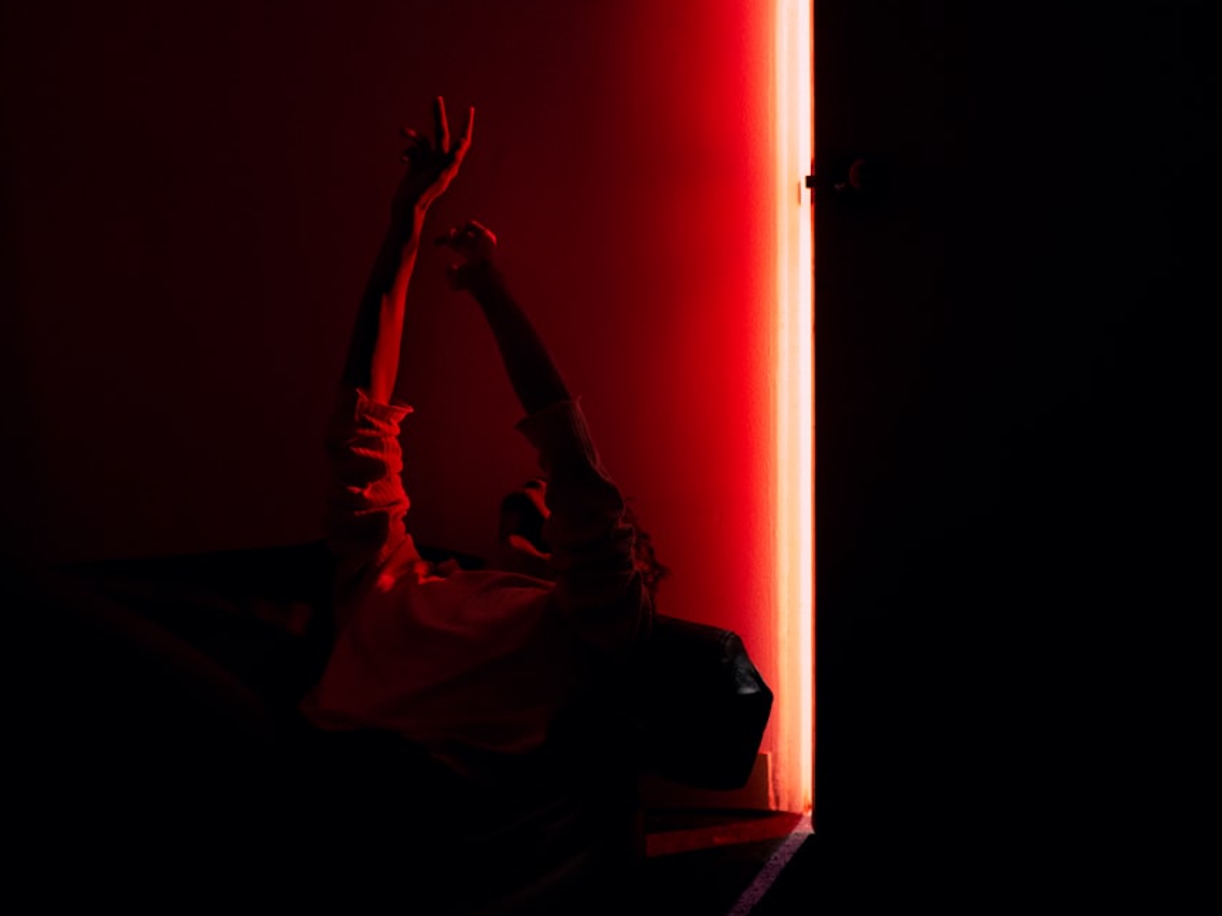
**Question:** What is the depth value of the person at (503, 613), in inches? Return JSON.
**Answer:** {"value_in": 65.6}

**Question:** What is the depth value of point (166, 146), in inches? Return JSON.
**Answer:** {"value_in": 93.3}

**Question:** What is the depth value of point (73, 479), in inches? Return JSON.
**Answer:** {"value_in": 95.5}

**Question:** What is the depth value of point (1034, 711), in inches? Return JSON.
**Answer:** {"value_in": 69.3}

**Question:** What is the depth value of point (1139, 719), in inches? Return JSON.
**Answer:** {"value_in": 66.0}

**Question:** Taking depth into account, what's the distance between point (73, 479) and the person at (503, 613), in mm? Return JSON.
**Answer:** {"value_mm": 1297}

